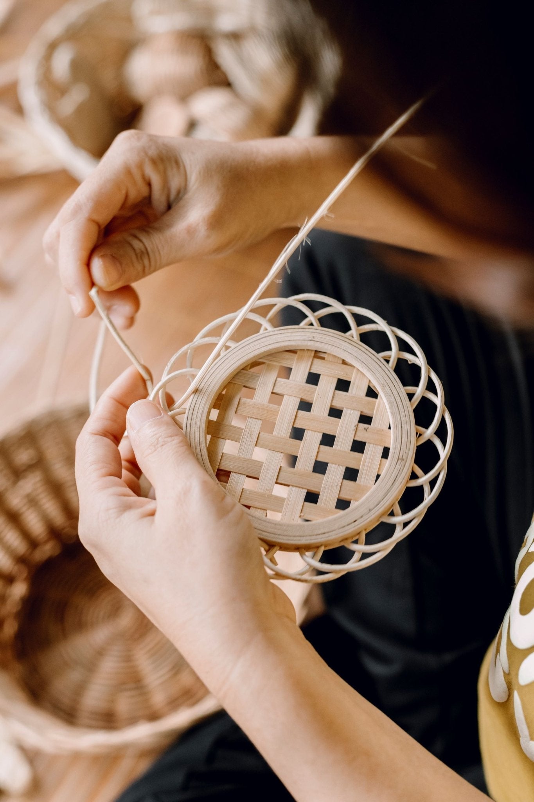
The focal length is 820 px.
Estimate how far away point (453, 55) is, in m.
0.274
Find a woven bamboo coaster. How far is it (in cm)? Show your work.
Pixel: (285, 414)
Edge pixels: (216, 362), (392, 504)
Span in the image = √((392 - 216)² + (504 - 362)²) = 226 px
Actual span ≈ 8.8 cm
Depth = focal length × actual span / span in the image = 820 × 8.8 / 226 = 31.9 cm
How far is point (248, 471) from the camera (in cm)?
31.4
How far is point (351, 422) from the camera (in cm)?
31.9
